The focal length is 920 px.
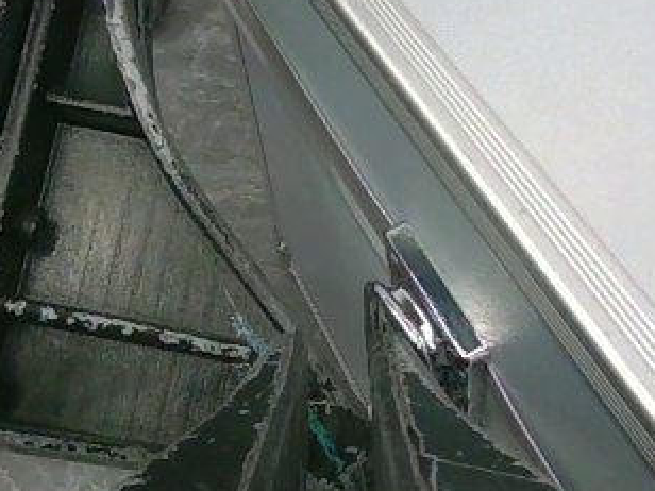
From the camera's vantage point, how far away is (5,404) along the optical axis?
16.2 centimetres

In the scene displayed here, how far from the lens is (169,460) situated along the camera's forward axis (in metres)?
0.092

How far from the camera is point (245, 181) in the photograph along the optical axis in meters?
0.343

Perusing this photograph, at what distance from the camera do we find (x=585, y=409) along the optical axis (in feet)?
0.427

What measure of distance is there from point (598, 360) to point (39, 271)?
101 millimetres

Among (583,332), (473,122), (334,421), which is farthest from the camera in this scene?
(334,421)

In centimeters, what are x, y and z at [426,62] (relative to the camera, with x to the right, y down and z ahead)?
(1.7, -3.1, 15.4)

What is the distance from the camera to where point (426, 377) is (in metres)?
0.120

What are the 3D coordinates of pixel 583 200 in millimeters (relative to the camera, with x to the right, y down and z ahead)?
(39, -7, 137)

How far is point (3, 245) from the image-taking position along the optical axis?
6.23 inches

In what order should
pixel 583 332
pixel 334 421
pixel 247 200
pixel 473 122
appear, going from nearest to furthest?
pixel 583 332 < pixel 473 122 < pixel 334 421 < pixel 247 200

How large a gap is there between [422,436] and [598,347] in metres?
0.039

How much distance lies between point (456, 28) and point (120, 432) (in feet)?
0.307

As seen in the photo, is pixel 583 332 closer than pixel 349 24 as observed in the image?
Yes

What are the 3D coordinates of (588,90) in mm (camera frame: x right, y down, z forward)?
(43, -25, 149)

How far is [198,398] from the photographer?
0.559 feet

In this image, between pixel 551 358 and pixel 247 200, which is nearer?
pixel 551 358

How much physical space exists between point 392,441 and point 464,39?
0.083 m

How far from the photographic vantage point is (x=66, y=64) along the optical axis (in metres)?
0.172

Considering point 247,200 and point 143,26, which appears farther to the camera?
point 247,200

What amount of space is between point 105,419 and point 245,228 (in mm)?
166

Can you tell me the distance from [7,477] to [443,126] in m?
0.195

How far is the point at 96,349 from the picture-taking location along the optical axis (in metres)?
0.169
